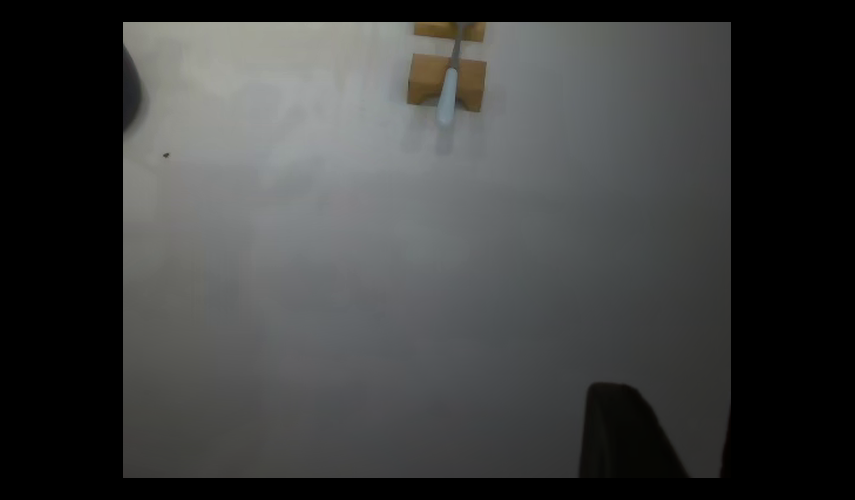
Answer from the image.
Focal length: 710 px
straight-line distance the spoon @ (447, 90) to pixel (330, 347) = 22 cm.
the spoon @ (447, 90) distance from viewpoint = 55 cm.
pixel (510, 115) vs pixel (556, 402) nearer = Pixel (556, 402).
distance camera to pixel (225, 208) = 53 cm.
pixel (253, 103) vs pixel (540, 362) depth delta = 8 cm.
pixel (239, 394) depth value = 46 cm.
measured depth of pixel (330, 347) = 48 cm.
